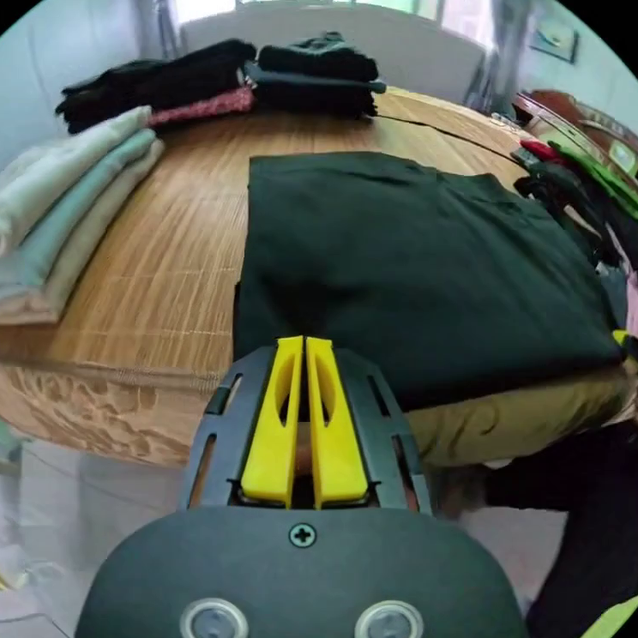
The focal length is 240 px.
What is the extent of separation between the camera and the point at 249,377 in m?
0.092

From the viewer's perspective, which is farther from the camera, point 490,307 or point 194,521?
point 490,307

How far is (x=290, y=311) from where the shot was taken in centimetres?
19.3

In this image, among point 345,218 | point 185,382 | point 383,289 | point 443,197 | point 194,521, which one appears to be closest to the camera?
point 194,521

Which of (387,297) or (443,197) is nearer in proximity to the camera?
(387,297)

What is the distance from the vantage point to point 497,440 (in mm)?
211

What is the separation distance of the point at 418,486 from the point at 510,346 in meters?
0.208

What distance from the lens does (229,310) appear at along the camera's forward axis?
0.694ft

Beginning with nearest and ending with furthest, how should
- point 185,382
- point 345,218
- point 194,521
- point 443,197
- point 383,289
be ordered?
point 194,521 < point 185,382 < point 383,289 < point 345,218 < point 443,197

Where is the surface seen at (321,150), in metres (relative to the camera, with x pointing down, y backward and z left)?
(-0.322, -0.405, -0.009)

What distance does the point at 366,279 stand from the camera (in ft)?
0.709

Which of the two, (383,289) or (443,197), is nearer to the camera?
(383,289)

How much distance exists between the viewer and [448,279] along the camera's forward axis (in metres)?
0.228

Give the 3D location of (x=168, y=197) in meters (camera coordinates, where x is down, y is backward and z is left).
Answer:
(-0.199, -0.314, 0.232)

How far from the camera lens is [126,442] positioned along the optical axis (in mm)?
195

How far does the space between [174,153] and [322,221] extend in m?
0.451

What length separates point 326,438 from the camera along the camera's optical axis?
72mm

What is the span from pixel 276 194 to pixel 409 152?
0.381 m

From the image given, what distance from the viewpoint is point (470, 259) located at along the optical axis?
0.249m

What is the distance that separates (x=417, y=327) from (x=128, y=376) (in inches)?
10.23

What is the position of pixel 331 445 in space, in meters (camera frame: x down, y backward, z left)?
(0.039, -0.069, -0.004)

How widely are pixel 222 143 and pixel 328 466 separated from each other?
0.593 metres

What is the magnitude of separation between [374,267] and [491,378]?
150 mm
